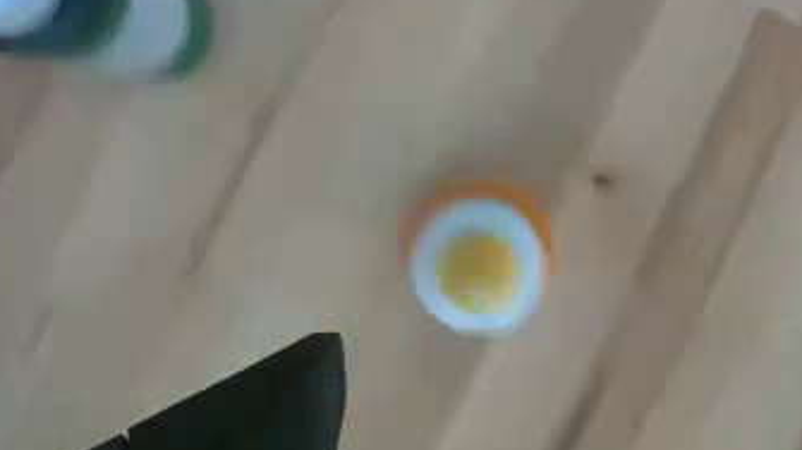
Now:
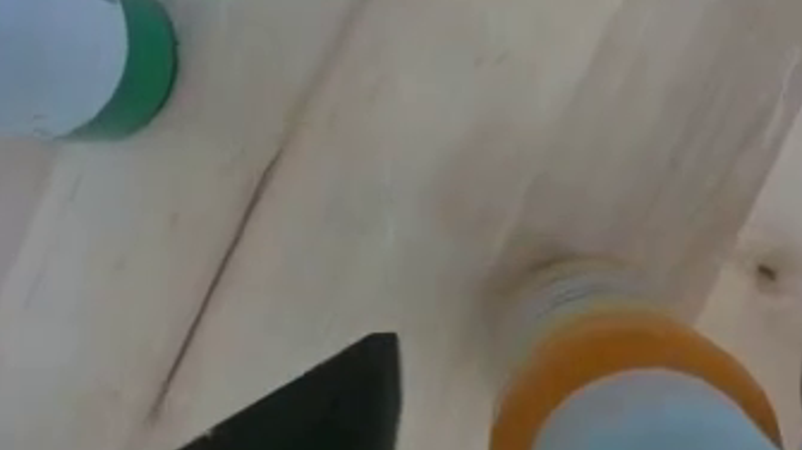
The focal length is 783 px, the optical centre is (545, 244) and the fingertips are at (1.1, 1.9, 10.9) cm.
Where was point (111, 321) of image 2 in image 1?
[165, 203]
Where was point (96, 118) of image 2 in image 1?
[168, 67]
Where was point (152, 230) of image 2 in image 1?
[194, 141]
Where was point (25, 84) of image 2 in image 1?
[133, 46]
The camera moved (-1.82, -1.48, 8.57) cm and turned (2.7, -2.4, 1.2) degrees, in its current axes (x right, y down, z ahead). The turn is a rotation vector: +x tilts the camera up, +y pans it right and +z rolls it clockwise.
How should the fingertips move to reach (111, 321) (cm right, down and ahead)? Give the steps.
Same point in image 1: (165, 203)
Lens distortion: small
Corrected for the turn = (165, 203) rotated by (-2.7, 2.4, -1.2) degrees = (205, 248)
Shift in x = 205 - 111 = 94 px
Pixels from centre = 205 - 545 = -340 px
Depth = (focal length · move right - pixels from centre · move ahead) / shift = (783 · (-1.82) - (-340) · 8.57) / 94 = (-1425.06 - (-2913.8)) / 94 = 1488.74 / 94 = 15.8 cm
Right of the camera = (x - centre x) · depth / focal length = (111 - 545) · 15.8 / 783 = -8.8 cm
Down from the camera = (y - centre y) · depth / focal length = (321 - 244) · 15.8 / 783 = 1.6 cm
From the fingertips = (right, down, depth) - fingertips = (-8.8, 1.6, 15.8) - (1.1, 1.9, 10.9) = (-9.9, -0.3, 4.9) cm
If I closed now, would that point be between the fingertips? no
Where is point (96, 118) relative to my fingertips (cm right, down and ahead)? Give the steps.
Same point in image 1: (168, 67)
Lens distortion: small
Corrected for the turn = (168, 67) rotated by (-2.7, 2.4, -1.2) degrees = (208, 116)
Shift in x = 208 - 96 = 112 px
Pixels from centre = 208 - 545 = -337 px
Depth = (focal length · move right - pixels from centre · move ahead) / shift = (783 · (-1.82) - (-337) · 8.57) / 112 = (-1425.06 - (-2888.09)) / 112 = 1463.03 / 112 = 13.1 cm
Right of the camera = (x - centre x) · depth / focal length = (96 - 545) · 13.1 / 783 = -7.5 cm
Down from the camera = (y - centre y) · depth / focal length = (118 - 244) · 13.1 / 783 = -2.1 cm
From the fingertips = (right, down, depth) - fingertips = (-7.5, -2.1, 13.1) - (1.1, 1.9, 10.9) = (-8.6, -4.0, 2.2) cm
If I closed now, would that point be between the fingertips? no
